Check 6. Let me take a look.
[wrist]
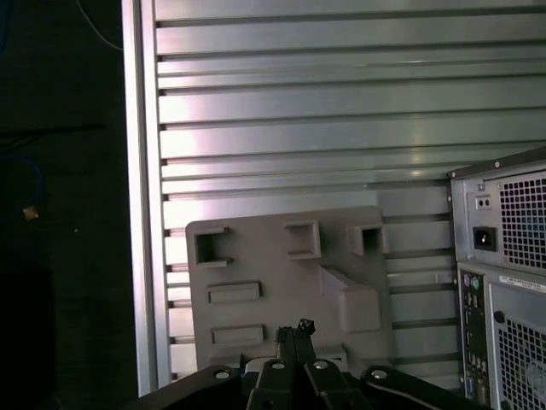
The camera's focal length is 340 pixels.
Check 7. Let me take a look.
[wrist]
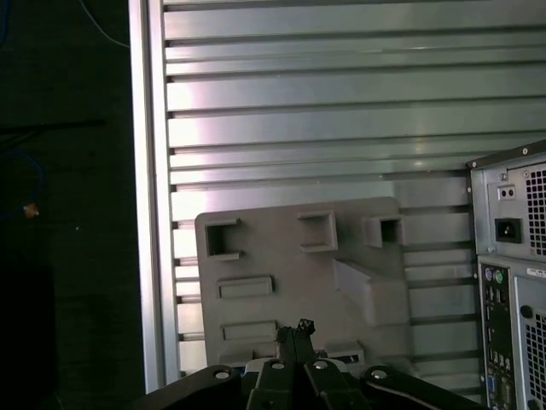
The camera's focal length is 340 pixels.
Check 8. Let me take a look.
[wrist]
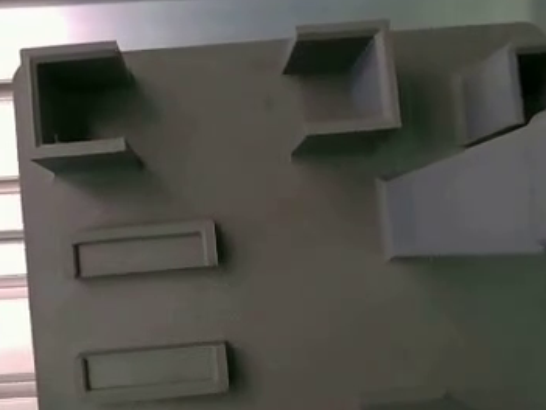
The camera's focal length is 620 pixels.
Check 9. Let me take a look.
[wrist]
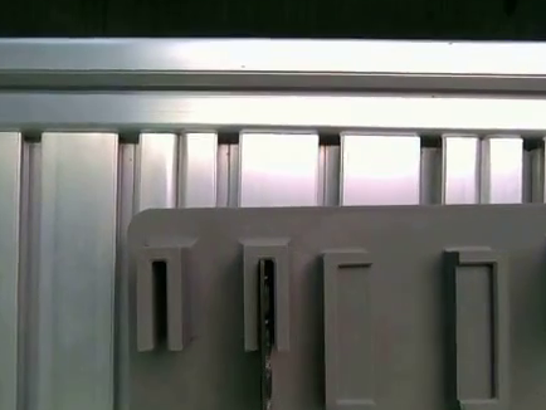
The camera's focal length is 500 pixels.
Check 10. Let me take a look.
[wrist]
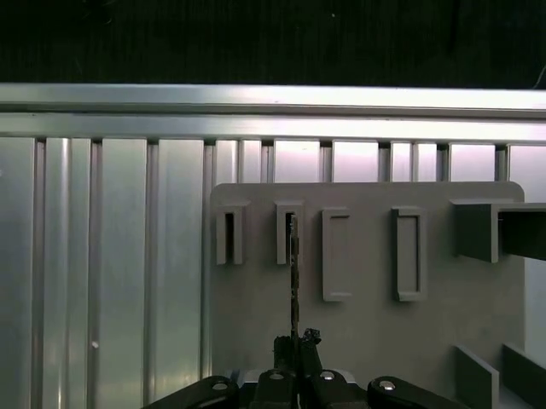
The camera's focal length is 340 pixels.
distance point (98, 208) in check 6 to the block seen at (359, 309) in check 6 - 119.9 cm
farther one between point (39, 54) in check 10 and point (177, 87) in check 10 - point (39, 54) in check 10
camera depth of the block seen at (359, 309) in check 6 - 23.3 cm
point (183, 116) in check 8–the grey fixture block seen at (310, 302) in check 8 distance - 8.9 cm
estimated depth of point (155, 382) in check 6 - 37.6 cm
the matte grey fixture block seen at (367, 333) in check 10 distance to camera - 22.2 cm
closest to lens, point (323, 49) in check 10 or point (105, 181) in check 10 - point (105, 181) in check 10
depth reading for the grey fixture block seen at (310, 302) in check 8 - 24.5 cm
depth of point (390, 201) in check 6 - 38.4 cm
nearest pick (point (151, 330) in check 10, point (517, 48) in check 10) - point (151, 330) in check 10
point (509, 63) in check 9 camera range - 20.5 cm
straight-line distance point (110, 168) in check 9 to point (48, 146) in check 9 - 2.7 cm
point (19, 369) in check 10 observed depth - 23.4 cm
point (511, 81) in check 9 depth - 20.6 cm
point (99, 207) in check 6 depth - 121.3 cm
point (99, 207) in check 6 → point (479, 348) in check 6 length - 121.4 cm
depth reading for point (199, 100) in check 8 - 24.7 cm
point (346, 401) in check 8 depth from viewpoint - 24.4 cm
